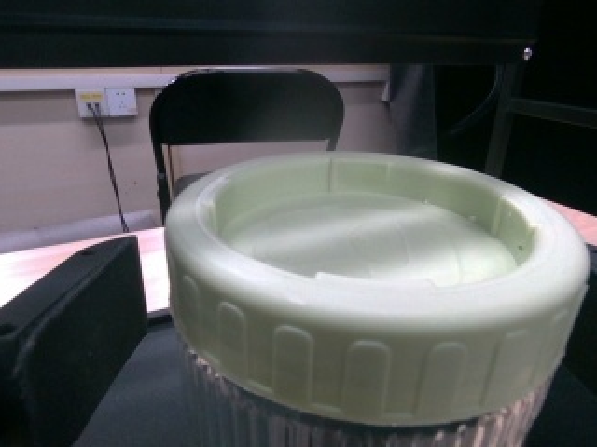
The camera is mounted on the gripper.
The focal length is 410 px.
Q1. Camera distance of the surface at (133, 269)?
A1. approx. 0.3 ft

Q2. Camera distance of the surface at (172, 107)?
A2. approx. 2.7 ft

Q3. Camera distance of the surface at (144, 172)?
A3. approx. 4.6 ft

